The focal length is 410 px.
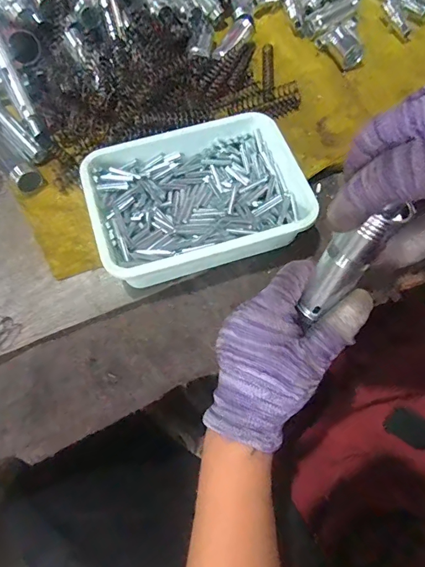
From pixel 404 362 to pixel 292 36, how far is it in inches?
15.25

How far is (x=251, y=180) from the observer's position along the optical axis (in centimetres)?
36.8

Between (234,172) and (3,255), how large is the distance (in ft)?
0.71

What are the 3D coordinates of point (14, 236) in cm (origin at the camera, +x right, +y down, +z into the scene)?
(-17.3, -4.1, 35.5)

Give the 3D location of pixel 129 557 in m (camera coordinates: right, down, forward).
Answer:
(-0.076, 0.253, 0.375)

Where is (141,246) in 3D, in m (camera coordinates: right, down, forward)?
(-0.058, -0.030, 0.330)

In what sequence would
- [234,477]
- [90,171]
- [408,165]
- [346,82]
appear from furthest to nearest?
[346,82], [90,171], [234,477], [408,165]

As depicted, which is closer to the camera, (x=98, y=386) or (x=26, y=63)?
(x=98, y=386)

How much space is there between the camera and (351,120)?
414 mm

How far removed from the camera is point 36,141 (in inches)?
15.06

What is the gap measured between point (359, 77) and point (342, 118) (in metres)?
0.06

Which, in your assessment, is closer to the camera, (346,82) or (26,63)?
(26,63)

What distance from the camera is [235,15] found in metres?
0.46

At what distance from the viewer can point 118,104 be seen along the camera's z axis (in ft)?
1.26

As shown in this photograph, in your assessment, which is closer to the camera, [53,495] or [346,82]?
[53,495]

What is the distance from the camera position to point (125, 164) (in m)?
0.35

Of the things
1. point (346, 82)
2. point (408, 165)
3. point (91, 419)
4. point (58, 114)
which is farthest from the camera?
point (346, 82)

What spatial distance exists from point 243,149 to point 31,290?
22.3 centimetres

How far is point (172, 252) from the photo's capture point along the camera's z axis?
32.9 cm

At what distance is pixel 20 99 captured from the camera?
37.9 centimetres

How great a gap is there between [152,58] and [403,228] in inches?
12.62

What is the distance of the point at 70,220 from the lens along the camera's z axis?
1.186 ft

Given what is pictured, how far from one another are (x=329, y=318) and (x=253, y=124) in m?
0.20
